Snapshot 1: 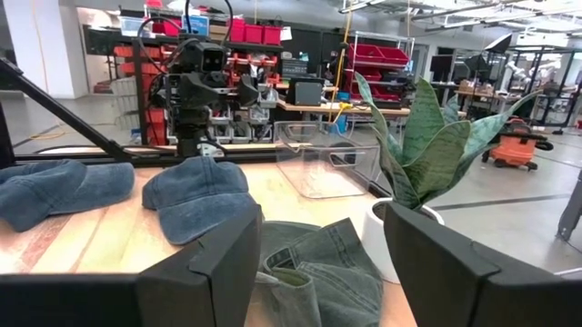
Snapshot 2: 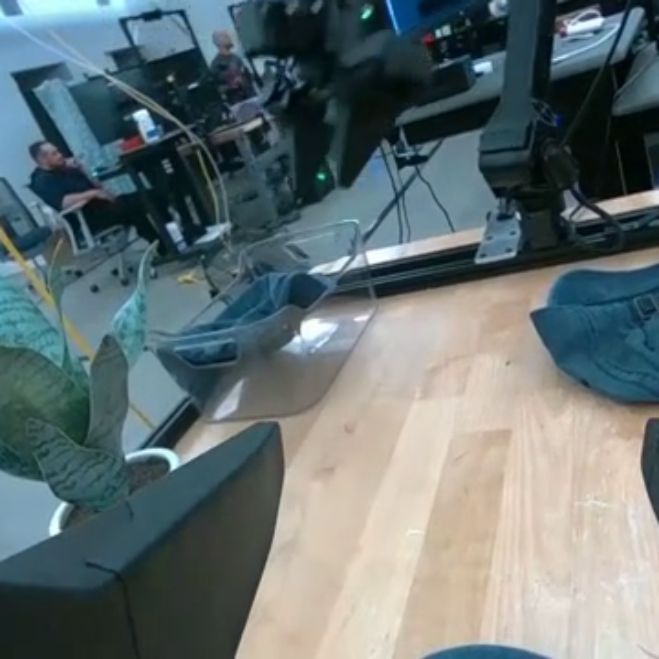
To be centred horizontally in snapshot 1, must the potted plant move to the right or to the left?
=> Left
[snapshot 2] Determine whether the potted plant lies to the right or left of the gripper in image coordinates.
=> Left
